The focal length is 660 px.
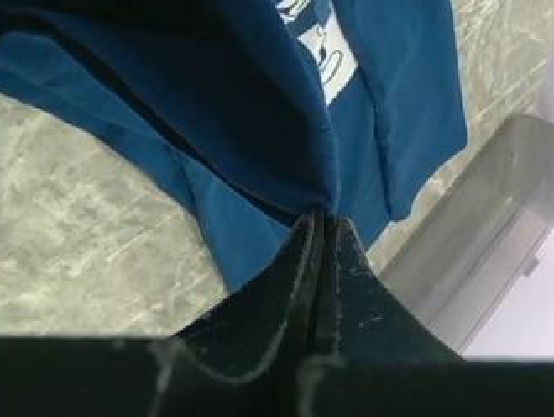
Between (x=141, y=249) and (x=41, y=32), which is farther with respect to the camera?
(x=141, y=249)

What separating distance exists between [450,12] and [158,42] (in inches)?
13.26

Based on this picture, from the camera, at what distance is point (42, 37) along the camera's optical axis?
0.227 m

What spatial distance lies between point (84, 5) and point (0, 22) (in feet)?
0.094

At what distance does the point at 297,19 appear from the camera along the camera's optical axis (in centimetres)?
36.9

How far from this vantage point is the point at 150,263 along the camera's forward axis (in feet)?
1.354

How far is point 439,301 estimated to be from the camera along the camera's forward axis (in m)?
0.718

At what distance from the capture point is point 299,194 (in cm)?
17.2

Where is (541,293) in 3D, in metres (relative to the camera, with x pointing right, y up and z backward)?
(0.418, -0.135, -1.013)

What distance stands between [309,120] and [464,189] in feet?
2.034

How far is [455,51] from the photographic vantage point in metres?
0.536

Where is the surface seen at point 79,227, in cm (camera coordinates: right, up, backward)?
(-9.9, -0.9, -34.9)

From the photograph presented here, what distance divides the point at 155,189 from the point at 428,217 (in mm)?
462

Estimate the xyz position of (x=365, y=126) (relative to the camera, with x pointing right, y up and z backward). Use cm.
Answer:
(6.9, 6.4, -51.0)

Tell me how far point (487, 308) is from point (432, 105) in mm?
493

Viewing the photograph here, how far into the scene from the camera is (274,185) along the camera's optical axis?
0.180 metres

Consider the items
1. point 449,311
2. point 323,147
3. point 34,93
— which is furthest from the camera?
point 449,311

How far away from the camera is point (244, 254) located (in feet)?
1.542

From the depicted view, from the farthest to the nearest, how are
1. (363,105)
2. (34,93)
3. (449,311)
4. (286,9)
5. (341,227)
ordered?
(449,311) → (363,105) → (286,9) → (34,93) → (341,227)

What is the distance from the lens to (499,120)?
78.6 centimetres

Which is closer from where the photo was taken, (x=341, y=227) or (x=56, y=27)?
(x=341, y=227)

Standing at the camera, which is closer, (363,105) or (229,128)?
(229,128)
